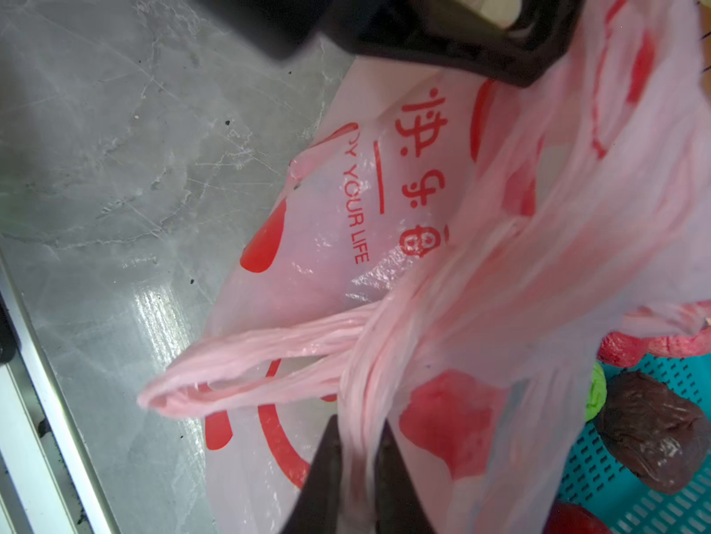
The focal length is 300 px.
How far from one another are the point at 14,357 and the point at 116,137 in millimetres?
161

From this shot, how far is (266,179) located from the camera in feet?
0.82

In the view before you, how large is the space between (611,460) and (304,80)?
43.9 cm

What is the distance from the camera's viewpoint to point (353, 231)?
0.411 ft

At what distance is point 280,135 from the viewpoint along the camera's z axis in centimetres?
25.7

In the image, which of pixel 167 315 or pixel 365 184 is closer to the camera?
pixel 365 184

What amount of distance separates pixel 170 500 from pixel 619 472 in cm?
39.3

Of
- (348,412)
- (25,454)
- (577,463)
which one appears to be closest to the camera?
(348,412)

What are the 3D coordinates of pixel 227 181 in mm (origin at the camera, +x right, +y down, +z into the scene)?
(-105, -65, 245)

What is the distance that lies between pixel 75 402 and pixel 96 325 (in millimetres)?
50

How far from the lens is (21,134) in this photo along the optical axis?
21.9 cm

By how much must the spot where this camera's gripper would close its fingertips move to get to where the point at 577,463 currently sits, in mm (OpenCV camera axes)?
(205, 120, 182)

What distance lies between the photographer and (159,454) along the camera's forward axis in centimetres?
21.9

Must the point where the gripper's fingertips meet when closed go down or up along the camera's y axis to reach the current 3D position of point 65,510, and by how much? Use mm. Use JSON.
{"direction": "down", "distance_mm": 105}

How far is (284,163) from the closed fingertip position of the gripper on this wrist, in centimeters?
21.6

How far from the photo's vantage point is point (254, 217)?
247 millimetres

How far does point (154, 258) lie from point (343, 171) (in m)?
0.18

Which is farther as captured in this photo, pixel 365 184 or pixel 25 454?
pixel 25 454

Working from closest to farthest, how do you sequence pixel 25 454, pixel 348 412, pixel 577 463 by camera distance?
pixel 348 412 < pixel 25 454 < pixel 577 463

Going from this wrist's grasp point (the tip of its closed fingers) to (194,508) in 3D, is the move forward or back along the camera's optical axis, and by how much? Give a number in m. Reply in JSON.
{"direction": "forward", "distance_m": 0.125}

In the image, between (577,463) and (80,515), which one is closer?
(80,515)

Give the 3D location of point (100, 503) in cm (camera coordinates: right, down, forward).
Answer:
(-17.7, 15.3, 21.1)

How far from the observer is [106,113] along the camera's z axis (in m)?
0.23

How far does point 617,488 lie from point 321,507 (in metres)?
0.37

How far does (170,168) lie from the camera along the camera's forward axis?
0.780 feet

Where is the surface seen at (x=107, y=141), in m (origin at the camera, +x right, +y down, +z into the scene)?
(-0.190, -0.090, 0.230)

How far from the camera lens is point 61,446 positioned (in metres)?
0.21
